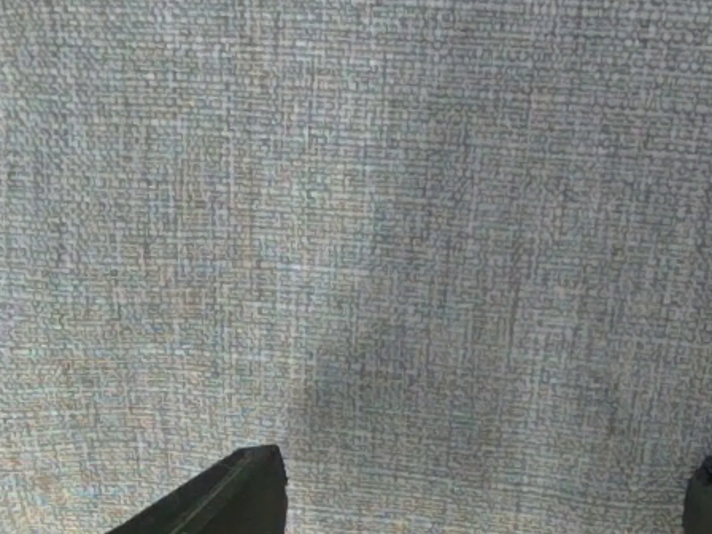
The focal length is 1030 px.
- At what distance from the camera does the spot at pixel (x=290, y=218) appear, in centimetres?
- ~14.9 cm
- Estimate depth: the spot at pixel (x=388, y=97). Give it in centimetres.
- ~14.0 cm
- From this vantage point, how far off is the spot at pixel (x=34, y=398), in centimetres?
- ~17.1 cm
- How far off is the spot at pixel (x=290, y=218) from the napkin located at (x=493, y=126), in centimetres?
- ~3.2 cm
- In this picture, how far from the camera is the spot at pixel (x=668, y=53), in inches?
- ~5.0 in
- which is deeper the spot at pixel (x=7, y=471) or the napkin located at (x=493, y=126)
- the spot at pixel (x=7, y=471)
